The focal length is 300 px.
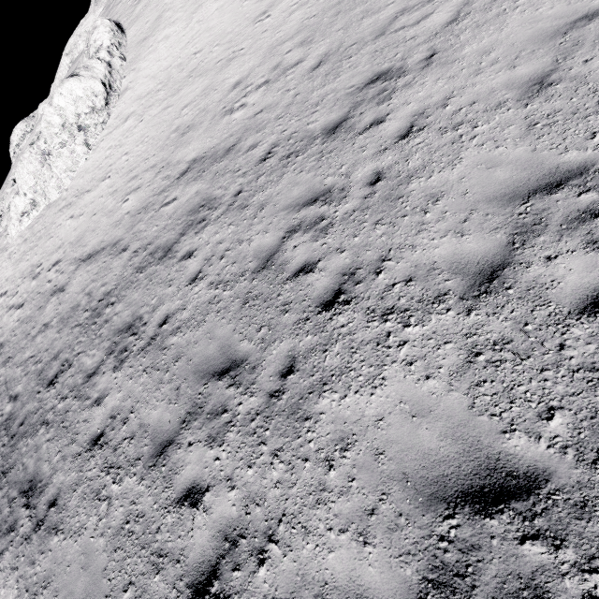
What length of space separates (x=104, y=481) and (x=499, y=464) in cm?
647

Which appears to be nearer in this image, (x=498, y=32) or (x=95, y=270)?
(x=498, y=32)

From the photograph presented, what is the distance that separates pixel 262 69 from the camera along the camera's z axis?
38.7 ft

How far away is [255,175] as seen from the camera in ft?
28.0

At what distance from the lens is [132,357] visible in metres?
7.29

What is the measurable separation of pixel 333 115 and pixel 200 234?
192 inches

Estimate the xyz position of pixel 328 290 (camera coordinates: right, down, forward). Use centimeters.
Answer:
(51, -15, 517)

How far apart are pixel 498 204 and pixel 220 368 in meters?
5.28

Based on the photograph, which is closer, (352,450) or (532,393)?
(532,393)

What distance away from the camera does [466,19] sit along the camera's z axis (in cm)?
730

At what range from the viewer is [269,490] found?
389cm

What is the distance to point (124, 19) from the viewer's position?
21.3m

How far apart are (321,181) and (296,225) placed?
50.0 inches

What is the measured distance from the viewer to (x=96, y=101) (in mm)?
17219

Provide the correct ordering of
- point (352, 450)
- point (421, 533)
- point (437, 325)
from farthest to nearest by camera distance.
point (437, 325), point (352, 450), point (421, 533)

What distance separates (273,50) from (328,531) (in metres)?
15.4

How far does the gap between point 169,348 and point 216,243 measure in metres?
2.90

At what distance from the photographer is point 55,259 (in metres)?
14.7

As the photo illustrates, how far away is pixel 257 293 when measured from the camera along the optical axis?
6113 millimetres

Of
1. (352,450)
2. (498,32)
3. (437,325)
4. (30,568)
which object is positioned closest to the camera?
(352,450)

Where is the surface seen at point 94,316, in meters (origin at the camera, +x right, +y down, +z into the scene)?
(-6.52, 0.55, 9.55)

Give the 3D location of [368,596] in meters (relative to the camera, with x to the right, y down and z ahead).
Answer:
(0.67, 2.88, 2.90)
